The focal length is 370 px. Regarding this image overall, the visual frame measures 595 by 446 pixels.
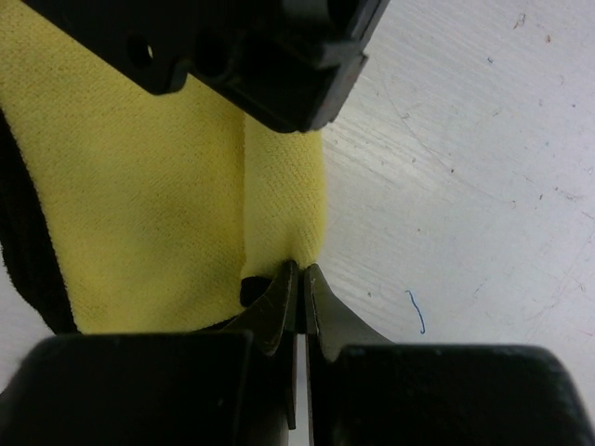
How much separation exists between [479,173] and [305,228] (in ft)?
0.276

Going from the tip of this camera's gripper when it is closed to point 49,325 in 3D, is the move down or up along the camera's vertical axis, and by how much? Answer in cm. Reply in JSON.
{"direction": "down", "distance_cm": 2.2}

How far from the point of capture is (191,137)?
14.1cm

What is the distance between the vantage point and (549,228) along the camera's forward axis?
171mm

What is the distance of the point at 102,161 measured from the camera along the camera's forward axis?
0.138 m

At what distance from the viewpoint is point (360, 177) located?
158 millimetres

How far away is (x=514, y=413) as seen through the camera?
0.098ft

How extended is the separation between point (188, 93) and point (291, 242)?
0.069 meters

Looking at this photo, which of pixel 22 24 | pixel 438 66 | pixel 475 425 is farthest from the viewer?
pixel 438 66

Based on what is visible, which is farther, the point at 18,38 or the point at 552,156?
the point at 552,156

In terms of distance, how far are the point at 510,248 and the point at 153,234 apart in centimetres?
15.9

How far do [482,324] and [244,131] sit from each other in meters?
0.143

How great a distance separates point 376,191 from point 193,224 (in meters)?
0.078

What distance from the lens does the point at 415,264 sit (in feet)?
0.549

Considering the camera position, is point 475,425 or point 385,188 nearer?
point 475,425

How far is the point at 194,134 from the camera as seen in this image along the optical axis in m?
0.141

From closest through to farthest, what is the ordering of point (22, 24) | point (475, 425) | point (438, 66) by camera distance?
point (475, 425) → point (22, 24) → point (438, 66)

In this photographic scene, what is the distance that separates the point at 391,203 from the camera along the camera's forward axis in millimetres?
161

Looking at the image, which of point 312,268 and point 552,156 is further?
point 552,156

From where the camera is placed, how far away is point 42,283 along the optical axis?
0.143 meters

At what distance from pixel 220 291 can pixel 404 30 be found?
131 millimetres

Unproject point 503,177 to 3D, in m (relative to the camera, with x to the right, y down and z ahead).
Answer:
(0.090, -0.023, 0.164)

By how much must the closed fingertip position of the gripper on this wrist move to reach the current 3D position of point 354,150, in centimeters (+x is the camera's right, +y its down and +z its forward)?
(2.3, -5.1, 0.6)

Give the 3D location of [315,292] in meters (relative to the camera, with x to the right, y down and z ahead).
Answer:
(0.003, 0.019, 0.110)

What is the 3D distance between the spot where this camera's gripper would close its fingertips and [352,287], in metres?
0.030

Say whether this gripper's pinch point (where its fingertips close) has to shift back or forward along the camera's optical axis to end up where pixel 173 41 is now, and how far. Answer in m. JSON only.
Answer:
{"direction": "back", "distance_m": 0.106}

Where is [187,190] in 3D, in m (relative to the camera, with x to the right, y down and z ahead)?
(-0.047, -0.015, 0.144)
